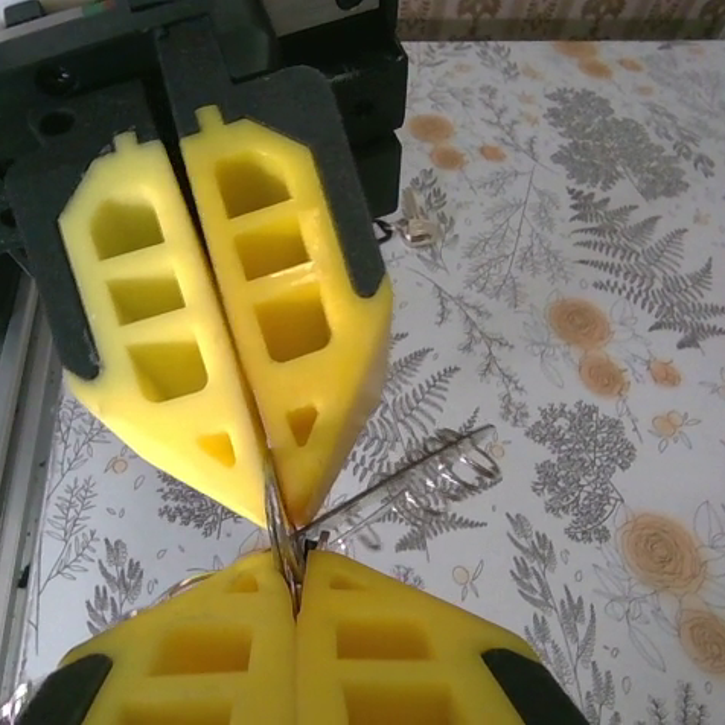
Operator: Compute the distance along the gripper's forward axis from the finger tips to the key located at <450, 456>. (in millimetres)
Robot: About 199 millimetres.
Operator: Based on this wrist cam shot, is the key located at <450, 456> left of where the TCP is now? Return a boolean.
Robot: False
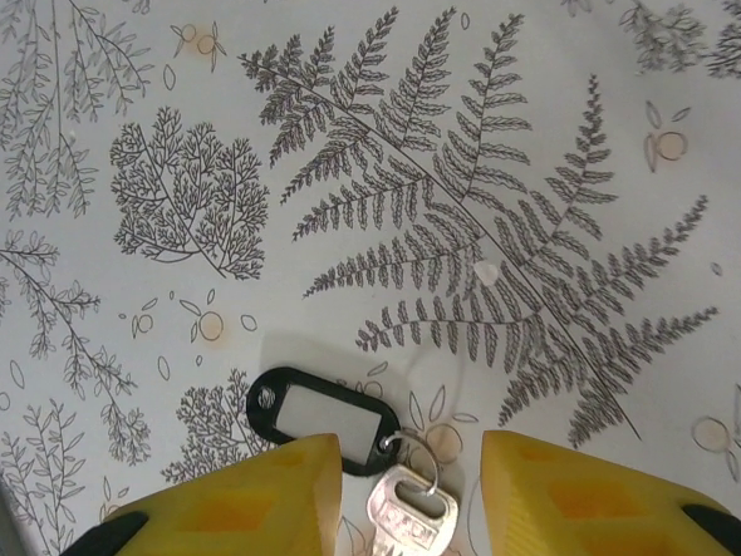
Operator: Compute the distance along the gripper's forward axis from the finger tips to the silver key located at <410, 530>. (in millimetres)
Robot: About 22 millimetres.
Operator: Based on this wrist cam shot, is the black oval tag located at <324, 418> left of where the TCP is now? Return a boolean.
Robot: True
